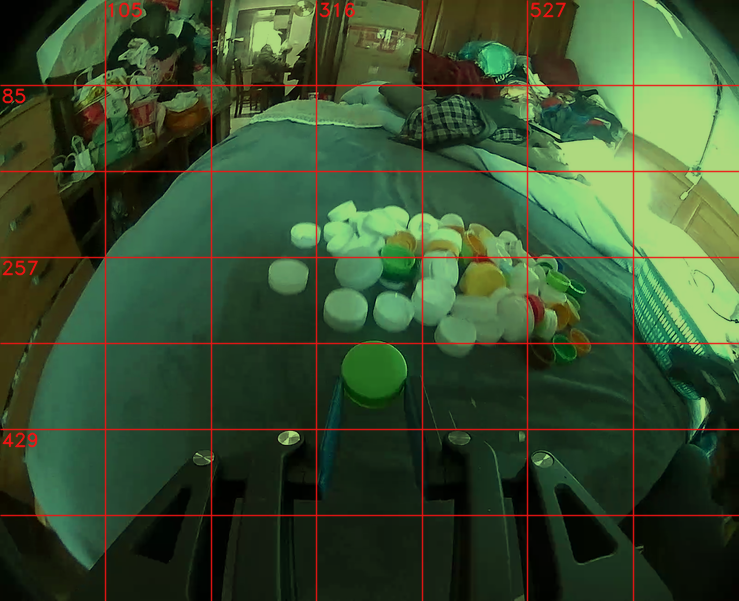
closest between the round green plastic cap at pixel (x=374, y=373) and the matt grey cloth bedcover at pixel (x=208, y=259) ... the round green plastic cap
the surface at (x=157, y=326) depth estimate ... 16.7 cm
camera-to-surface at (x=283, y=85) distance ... 289.6 cm
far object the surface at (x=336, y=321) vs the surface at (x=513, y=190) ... the surface at (x=513, y=190)
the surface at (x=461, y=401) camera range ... 17.4 cm
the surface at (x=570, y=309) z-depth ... 24.4 cm
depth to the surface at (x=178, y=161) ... 93.5 cm
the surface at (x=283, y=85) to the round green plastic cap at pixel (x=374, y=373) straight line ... 443.0 cm
